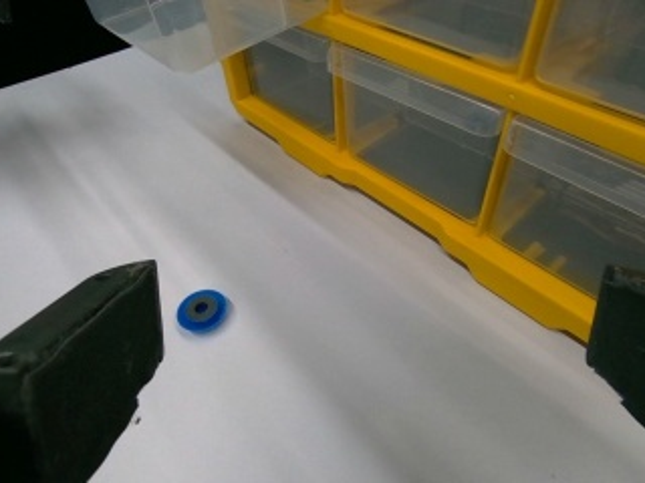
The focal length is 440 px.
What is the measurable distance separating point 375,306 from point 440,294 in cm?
3.9

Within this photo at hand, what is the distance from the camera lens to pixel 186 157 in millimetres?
373

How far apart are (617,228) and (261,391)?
18.6 cm

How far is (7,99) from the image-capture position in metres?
0.468

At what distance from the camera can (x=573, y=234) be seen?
8.38 inches

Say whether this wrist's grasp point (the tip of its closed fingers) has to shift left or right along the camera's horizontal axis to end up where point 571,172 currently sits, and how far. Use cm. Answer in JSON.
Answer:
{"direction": "right", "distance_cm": 9.6}

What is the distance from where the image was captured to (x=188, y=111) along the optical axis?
0.426m

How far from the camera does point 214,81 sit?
1.535ft

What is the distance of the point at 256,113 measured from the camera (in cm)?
37.2

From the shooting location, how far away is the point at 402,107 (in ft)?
0.837

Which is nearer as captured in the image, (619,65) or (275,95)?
(619,65)

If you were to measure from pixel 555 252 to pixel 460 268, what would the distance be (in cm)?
5.8

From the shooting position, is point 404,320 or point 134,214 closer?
point 404,320

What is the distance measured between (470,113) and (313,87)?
5.46 inches

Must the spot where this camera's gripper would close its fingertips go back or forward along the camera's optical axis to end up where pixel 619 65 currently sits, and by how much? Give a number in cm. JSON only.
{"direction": "forward", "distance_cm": 4.9}

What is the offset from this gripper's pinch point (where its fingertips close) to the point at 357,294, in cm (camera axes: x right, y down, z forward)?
(1.0, 2.6, 15.1)

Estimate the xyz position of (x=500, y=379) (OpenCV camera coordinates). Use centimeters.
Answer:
(9.0, 7.0, 21.9)

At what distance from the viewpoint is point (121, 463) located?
8.07 inches

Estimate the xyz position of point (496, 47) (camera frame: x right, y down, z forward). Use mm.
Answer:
(78, -87, 193)

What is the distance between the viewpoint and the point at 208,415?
21.8 centimetres

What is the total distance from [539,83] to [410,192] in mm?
115

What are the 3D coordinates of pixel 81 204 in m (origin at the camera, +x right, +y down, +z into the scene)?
(-0.186, -0.029, 0.340)

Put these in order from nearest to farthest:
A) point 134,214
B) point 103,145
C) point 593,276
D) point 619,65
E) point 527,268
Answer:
point 619,65 < point 593,276 < point 527,268 < point 134,214 < point 103,145

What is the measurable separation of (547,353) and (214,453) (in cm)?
17.5

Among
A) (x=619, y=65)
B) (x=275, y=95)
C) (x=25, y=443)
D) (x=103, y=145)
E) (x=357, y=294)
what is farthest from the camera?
(x=103, y=145)

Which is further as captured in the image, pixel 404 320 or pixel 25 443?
pixel 404 320

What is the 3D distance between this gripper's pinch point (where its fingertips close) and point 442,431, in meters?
0.132
